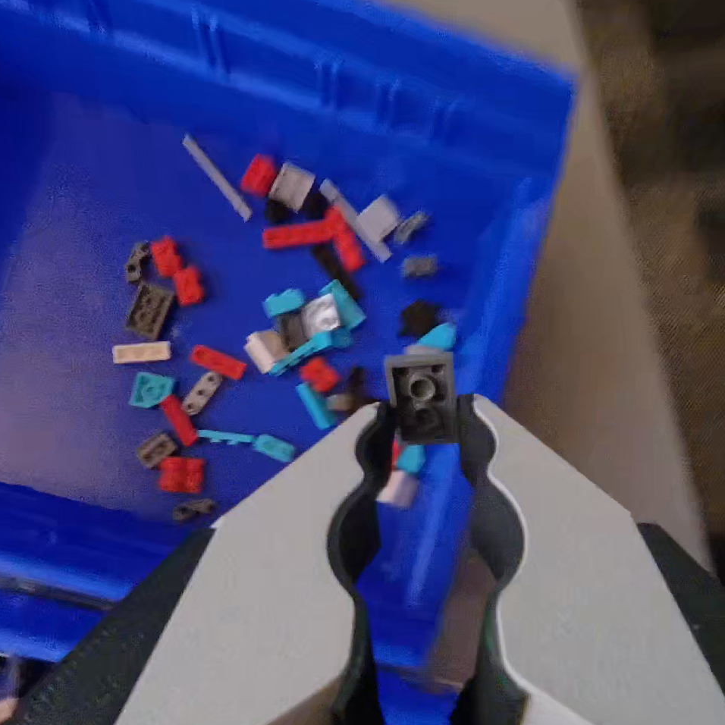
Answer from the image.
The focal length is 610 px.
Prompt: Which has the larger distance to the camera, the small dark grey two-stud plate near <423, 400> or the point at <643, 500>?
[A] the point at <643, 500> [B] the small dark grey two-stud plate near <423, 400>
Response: A

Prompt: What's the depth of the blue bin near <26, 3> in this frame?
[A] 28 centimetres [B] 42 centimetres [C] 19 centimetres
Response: A

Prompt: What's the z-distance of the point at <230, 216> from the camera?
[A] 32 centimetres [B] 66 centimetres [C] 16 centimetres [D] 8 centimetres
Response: A

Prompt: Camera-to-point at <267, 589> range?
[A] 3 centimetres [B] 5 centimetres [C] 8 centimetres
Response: C

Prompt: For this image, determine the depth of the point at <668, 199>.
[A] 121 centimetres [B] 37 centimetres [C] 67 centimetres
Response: A

